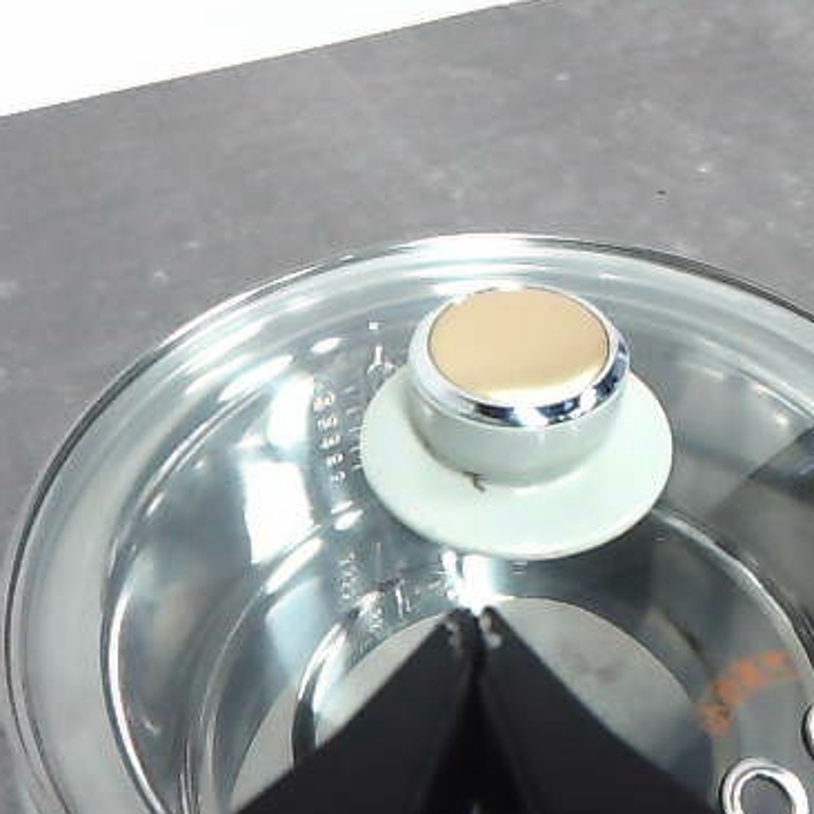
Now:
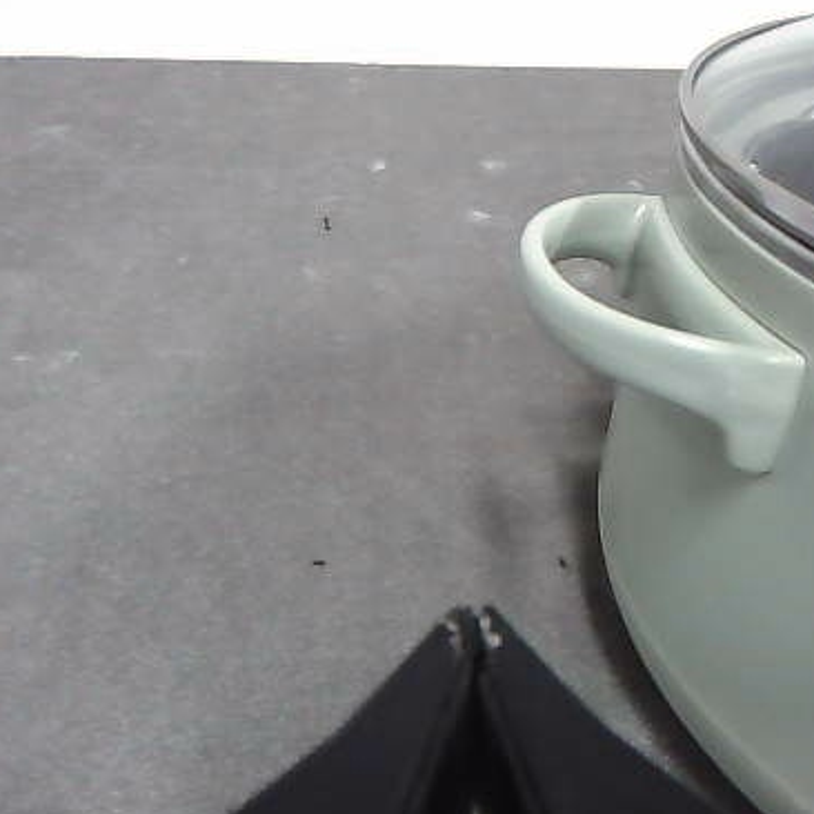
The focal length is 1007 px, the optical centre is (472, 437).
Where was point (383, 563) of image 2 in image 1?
out of view
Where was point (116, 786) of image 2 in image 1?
out of view
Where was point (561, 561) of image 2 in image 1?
out of view
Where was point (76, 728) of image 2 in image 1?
out of view
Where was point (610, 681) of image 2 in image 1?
out of view
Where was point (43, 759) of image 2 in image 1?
out of view
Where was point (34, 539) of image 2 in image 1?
out of view
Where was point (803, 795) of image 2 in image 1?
out of view
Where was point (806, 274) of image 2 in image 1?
out of view
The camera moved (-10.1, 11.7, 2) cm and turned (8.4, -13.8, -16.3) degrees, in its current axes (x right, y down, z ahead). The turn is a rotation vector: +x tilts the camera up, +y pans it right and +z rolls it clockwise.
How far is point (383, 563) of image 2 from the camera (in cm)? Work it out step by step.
In image 1: out of view, so can't triangulate
Depth by eye: about 29.9 cm
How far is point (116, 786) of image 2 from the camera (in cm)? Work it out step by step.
In image 1: out of view, so can't triangulate
Depth by eye: about 23.6 cm
